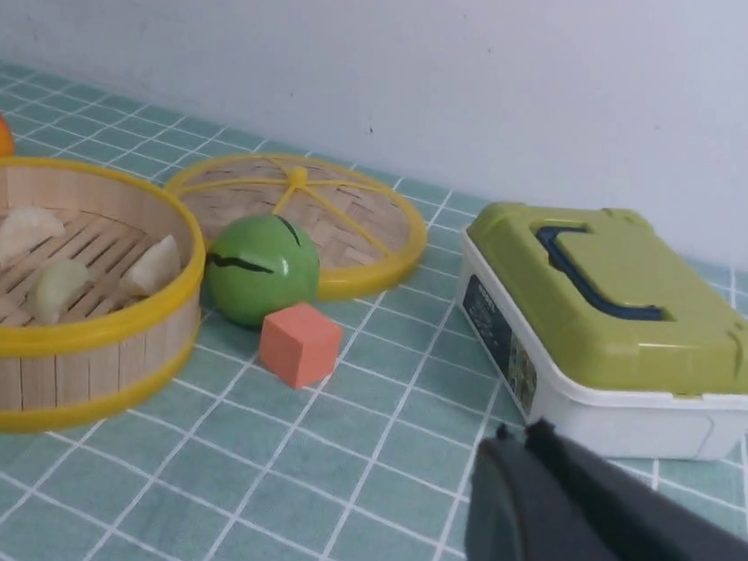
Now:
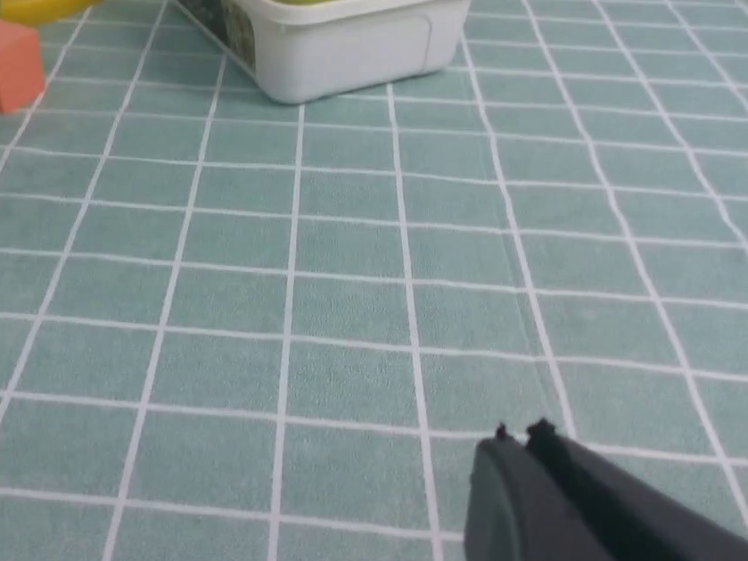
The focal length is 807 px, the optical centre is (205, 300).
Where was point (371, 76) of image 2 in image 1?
[641, 452]
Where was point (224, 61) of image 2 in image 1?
[498, 386]
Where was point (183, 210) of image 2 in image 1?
[434, 544]
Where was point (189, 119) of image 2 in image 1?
[456, 443]
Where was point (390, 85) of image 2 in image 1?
[657, 462]
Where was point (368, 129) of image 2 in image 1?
hidden
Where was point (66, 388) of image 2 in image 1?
out of view
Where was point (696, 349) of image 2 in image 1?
out of view
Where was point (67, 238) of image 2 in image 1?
[328, 540]
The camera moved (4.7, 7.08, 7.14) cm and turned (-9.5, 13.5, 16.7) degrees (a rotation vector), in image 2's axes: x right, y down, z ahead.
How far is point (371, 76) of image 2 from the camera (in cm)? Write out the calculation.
Same point in image 1: (641, 452)
Lens distortion: small
With the camera's turn undone = (641, 452) rotated by (9.5, -13.5, -16.7) degrees = (424, 218)
Shift in y = 218 - 76 = 142 px
Pixels from centre = 218 - 300 = -82 px
Depth = (focal length * move down - pixels from centre * move ahead) / shift = (807 * 7.08 - (-82) * 7.14) / 142 = (5713.56 - (-585.48)) / 142 = 6299.04 / 142 = 44.4 cm
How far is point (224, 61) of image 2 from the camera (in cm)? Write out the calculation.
Same point in image 1: (498, 386)
Lens distortion: small
With the camera's turn undone = (498, 386) rotated by (9.5, -13.5, -16.7) degrees = (292, 195)
Shift in y = 195 - 61 = 134 px
Pixels from centre = 195 - 300 = -105 px
Depth = (focal length * move down - pixels from centre * move ahead) / shift = (807 * 7.08 - (-105) * 7.14) / 134 = (5713.56 - (-749.7)) / 134 = 6463.26 / 134 = 48.2 cm
